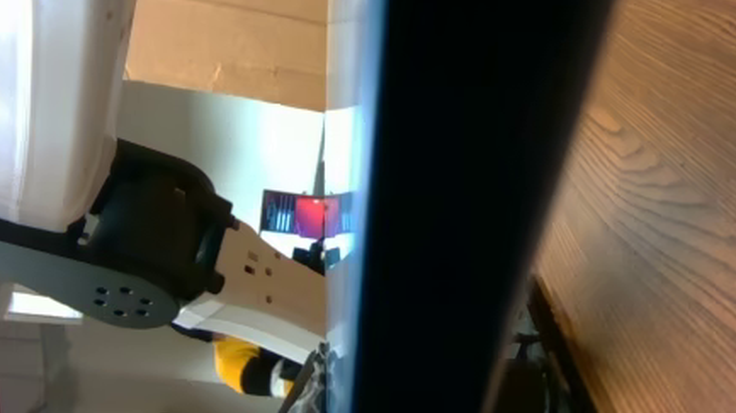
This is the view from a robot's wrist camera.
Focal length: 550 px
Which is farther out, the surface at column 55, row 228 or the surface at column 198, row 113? the surface at column 198, row 113
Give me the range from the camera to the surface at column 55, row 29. The depth is 0.208 meters.
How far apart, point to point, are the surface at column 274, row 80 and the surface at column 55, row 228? It comes to 0.838 meters.
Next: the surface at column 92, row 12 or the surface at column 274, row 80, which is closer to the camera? Closer: the surface at column 92, row 12
